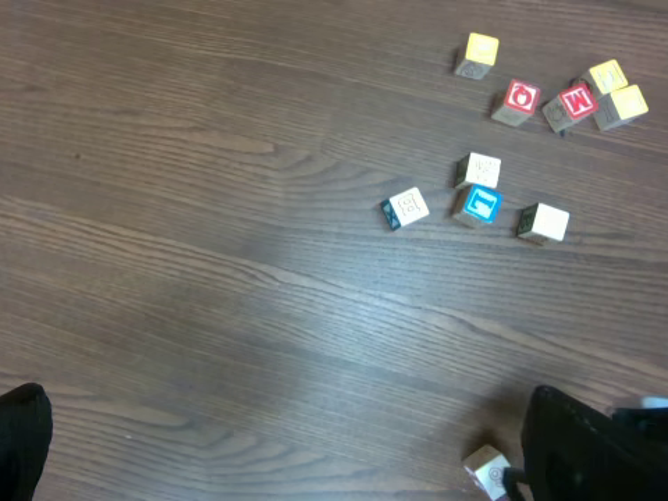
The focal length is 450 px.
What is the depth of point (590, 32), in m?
0.49
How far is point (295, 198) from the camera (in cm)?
45.9
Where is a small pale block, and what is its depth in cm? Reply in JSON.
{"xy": [404, 208], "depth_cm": 42.8}
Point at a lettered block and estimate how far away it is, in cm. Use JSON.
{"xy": [478, 56], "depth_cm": 45.0}
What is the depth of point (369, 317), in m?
0.44
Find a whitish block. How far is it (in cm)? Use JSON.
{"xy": [543, 220], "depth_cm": 42.8}
